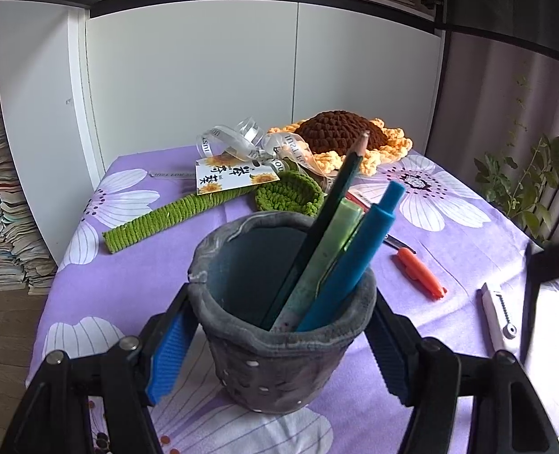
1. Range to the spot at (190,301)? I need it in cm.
about 9.3 centimetres
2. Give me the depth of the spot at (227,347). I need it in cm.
about 8.7 centimetres
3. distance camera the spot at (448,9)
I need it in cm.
about 58.2 centimetres
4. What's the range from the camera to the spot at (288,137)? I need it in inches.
about 11.7 inches
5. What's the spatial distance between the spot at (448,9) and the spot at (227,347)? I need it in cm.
about 109.2 centimetres
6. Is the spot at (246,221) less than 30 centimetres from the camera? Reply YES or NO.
YES
